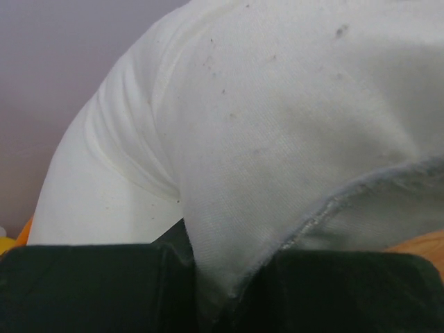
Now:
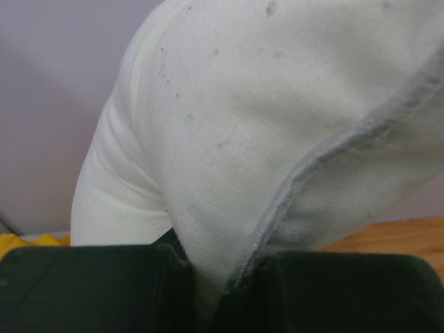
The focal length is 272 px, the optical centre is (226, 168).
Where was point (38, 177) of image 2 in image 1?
out of view
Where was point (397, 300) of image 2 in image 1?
on the gripper
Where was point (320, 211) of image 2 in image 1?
moved
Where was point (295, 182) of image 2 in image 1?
moved
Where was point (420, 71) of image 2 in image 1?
out of view
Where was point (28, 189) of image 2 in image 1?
out of view
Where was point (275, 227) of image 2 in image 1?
moved
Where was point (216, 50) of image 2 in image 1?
moved
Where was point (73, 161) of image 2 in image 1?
out of view
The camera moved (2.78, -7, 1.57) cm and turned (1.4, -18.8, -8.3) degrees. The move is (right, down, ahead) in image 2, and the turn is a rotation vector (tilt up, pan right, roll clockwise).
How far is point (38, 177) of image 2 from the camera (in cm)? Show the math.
In image 1: out of view, so can't triangulate
Estimated depth ~ 55.0 cm
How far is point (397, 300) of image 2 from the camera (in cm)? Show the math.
In image 1: it moves with the camera, so can't triangulate
Estimated depth ~ 3.0 cm
